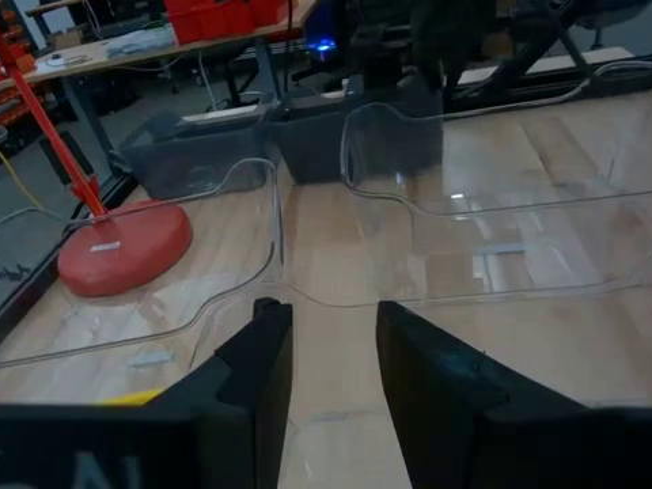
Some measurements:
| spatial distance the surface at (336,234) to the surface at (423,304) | 13 cm |
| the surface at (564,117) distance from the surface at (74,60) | 236 cm |
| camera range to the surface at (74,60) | 214 cm |
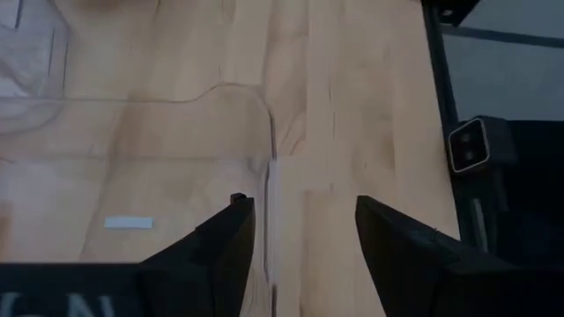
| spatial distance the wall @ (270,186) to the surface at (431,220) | 16 cm |
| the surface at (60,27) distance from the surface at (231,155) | 25 cm |
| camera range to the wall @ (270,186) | 27 cm |
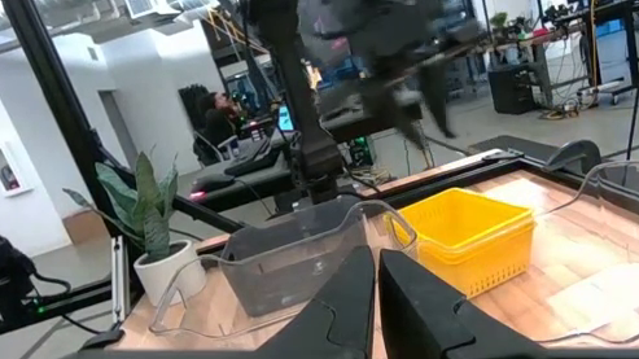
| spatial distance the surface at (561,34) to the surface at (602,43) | 47 cm |
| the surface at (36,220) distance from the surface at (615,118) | 518 cm |
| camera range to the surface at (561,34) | 362 cm |
